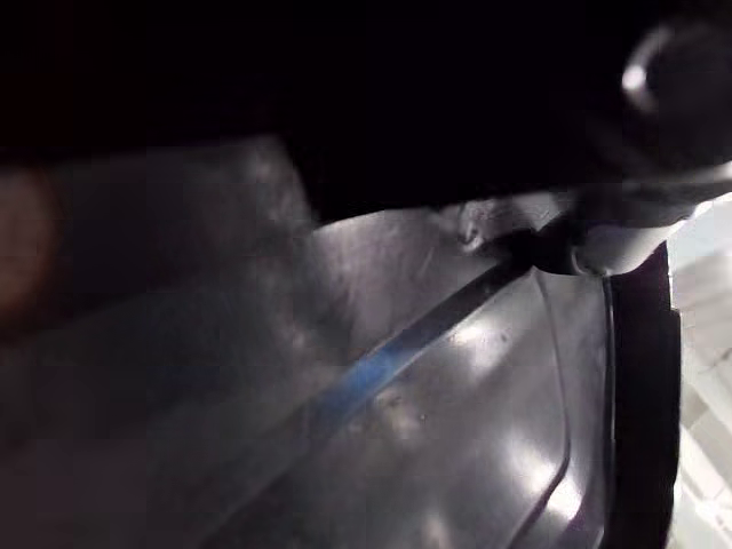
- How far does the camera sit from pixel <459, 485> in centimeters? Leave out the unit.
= 11.0
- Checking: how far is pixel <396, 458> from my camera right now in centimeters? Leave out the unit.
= 9.5
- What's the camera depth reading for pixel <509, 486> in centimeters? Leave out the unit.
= 12.7
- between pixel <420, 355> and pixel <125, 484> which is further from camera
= pixel <420, 355>
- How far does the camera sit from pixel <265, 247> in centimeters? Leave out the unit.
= 7.3
